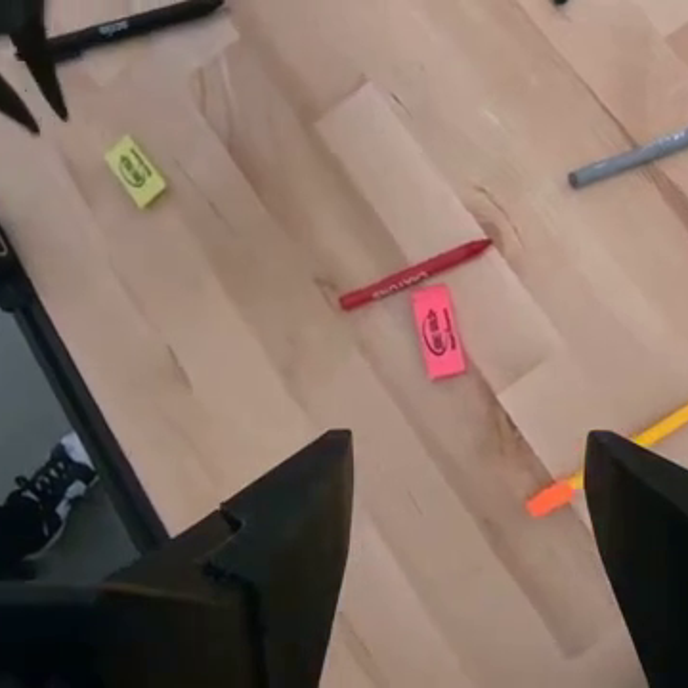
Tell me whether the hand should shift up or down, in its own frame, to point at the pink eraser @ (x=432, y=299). Move down.
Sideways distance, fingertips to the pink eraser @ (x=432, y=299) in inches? Estimate: 0.1 inches to the left.
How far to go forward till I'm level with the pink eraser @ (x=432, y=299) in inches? Close to 8.8 inches.
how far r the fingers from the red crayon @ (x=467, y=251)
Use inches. The red crayon @ (x=467, y=251) is 9.2 inches away.
